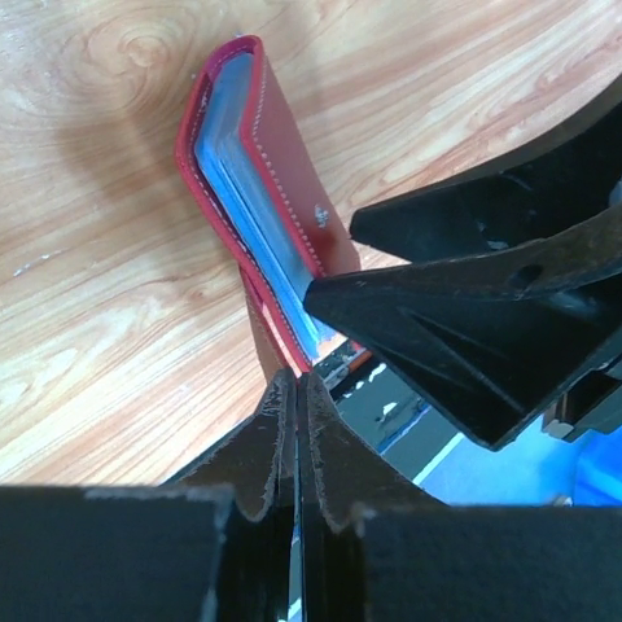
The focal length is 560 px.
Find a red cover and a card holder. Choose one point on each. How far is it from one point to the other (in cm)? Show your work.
Red cover: at (271, 139), depth ≈ 16.8 cm
Card holder: at (241, 154), depth ≈ 15.6 cm
Difference across the image ≈ 1.1 cm
Depth difference = 16.8 − 15.6 = 1.2 cm
Total distance = √(difference across the image² + depth difference²) = √(1.1² + 1.2²) = 1.6 cm
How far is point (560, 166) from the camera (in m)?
0.175
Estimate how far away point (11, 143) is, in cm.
16.7
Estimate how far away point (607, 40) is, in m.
0.402
